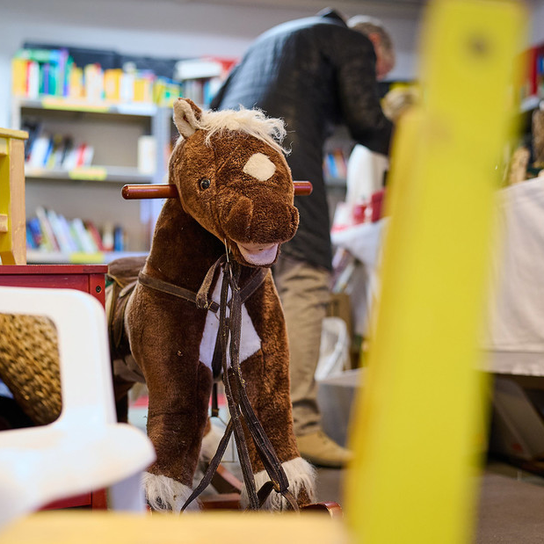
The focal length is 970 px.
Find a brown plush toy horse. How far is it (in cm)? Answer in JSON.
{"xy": [192, 308], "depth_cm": 161.5}
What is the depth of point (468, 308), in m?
0.906
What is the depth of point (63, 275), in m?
1.704
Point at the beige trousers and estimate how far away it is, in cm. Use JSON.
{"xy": [303, 334], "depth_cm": 248.9}
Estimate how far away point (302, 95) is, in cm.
246.7
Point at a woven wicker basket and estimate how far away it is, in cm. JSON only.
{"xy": [26, 361], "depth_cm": 194.2}
